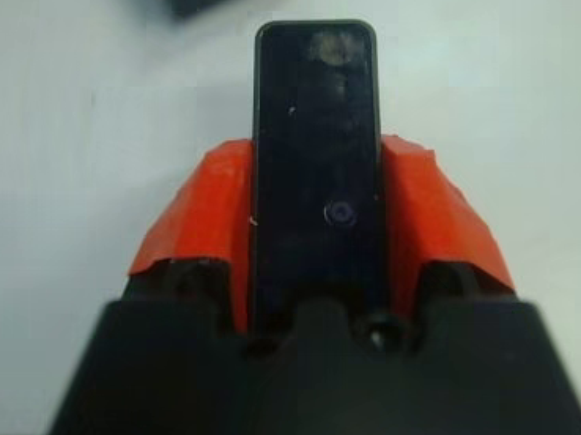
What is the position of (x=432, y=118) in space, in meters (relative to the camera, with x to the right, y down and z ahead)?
(0.046, -0.032, 0.148)

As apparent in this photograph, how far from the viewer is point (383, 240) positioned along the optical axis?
0.340ft

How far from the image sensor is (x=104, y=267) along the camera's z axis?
140 mm

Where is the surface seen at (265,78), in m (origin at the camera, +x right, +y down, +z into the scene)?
(-0.006, -0.034, 0.112)

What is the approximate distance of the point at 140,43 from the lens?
5.94 inches

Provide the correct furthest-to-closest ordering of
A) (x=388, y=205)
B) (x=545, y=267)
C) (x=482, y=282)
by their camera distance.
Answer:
1. (x=545, y=267)
2. (x=388, y=205)
3. (x=482, y=282)

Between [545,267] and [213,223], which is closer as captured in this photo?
[213,223]

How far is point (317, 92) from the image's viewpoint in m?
0.11

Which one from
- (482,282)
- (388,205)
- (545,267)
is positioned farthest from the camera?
(545,267)

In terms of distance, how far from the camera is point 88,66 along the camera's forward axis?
0.491ft

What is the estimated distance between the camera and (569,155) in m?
0.15

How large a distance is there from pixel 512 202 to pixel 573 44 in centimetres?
6.0

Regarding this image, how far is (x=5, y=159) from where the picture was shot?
145mm

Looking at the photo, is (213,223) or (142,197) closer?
(213,223)

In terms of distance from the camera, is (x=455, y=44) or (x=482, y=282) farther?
(x=455, y=44)

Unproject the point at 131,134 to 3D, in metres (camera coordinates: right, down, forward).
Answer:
(-0.049, -0.026, 0.146)

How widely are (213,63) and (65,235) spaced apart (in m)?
0.07

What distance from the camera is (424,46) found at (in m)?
0.15

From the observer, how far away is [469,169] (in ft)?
0.48

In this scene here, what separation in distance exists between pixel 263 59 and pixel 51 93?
0.08 meters

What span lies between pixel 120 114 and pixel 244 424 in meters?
0.12

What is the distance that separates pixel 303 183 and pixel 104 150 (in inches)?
2.82
